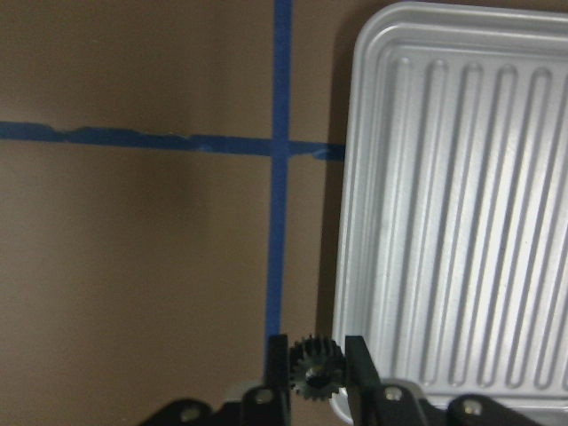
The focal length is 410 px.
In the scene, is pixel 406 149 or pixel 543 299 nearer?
pixel 406 149

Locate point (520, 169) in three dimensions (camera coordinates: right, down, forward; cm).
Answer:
(14.1, -2.6, 24.8)

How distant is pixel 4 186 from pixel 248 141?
148 mm

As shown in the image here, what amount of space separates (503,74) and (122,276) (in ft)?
0.85

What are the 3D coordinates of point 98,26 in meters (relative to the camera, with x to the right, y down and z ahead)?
(-0.103, -0.102, 0.225)

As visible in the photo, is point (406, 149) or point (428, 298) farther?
point (428, 298)

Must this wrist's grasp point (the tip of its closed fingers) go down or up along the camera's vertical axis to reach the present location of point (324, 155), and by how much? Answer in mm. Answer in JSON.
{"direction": "up", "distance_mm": 92}

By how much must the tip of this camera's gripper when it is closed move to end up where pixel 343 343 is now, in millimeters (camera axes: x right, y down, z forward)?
(25, 26, 106)

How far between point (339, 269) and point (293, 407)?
0.15m

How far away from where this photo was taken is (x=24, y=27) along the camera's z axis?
224 mm

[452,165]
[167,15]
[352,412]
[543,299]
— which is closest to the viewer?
[352,412]

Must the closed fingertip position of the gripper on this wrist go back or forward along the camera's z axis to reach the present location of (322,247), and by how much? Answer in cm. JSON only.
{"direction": "forward", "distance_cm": 9.8}

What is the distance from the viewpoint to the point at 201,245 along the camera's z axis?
10.10 inches

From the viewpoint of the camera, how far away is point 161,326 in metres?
0.27

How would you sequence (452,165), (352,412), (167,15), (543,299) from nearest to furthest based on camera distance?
(352,412) → (167,15) → (452,165) → (543,299)

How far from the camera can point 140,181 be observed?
0.25 metres

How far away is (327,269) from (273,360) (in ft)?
0.43

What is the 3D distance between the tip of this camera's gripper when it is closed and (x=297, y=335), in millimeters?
115

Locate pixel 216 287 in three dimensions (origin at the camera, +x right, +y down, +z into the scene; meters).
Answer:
(-0.045, 0.048, 0.264)

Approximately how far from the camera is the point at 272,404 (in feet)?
0.36

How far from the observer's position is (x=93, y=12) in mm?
223

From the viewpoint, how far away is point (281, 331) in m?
0.27

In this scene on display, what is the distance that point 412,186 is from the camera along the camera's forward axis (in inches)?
9.84

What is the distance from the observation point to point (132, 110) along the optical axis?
236 mm

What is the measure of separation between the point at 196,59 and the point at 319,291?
0.519 feet

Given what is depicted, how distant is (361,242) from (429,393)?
121 mm

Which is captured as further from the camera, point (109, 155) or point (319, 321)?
point (319, 321)
